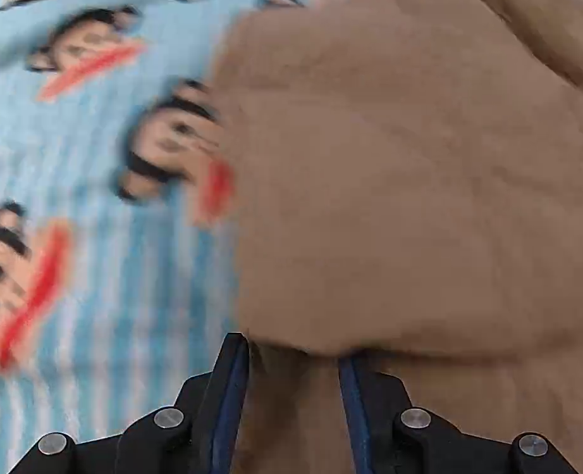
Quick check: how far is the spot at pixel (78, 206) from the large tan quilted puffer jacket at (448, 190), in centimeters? 15.7 cm
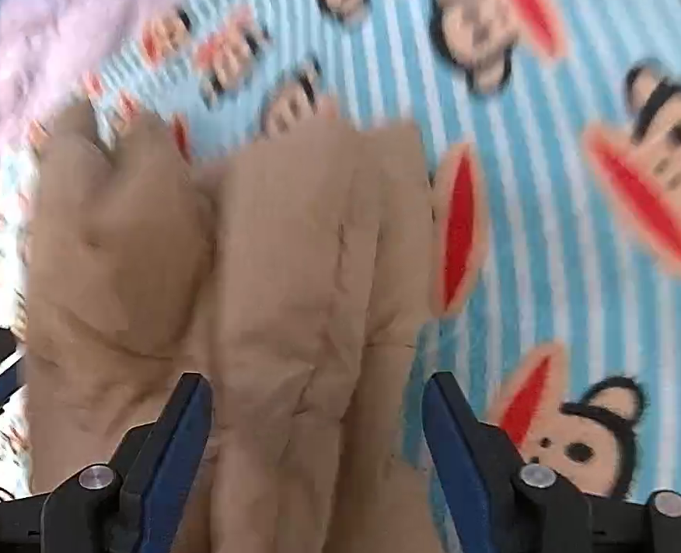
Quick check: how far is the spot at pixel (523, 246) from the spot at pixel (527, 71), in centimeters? 8.1 cm
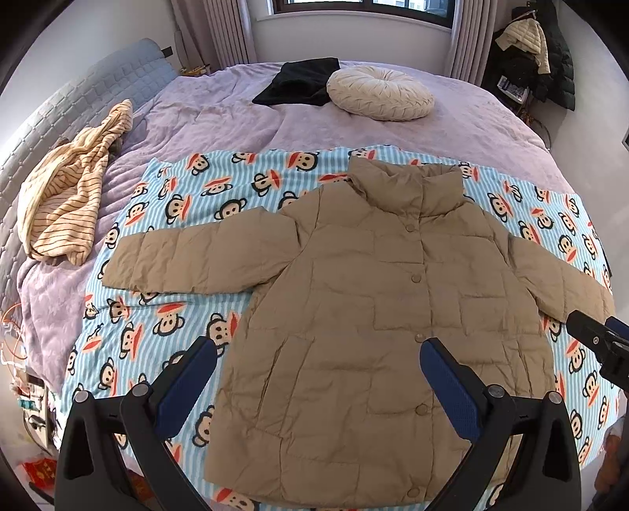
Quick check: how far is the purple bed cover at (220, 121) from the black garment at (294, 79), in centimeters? 32.0 cm
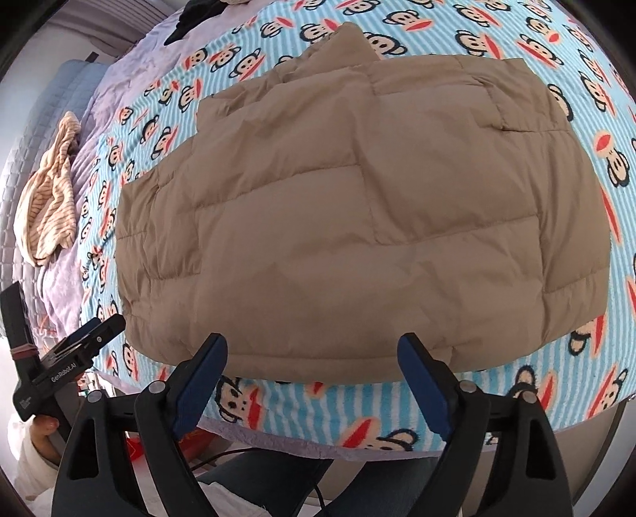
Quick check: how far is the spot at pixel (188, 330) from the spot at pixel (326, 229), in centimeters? 14.8 cm
